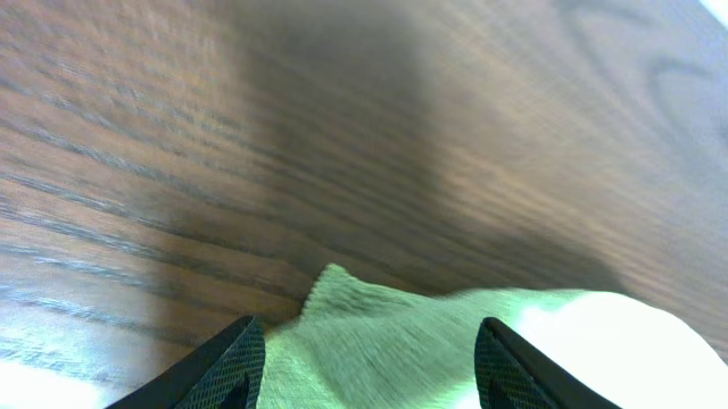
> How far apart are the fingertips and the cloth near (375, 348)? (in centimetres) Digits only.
3.8
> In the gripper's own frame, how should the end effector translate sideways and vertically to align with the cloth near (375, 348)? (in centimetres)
right by 0.4 / down by 3.0
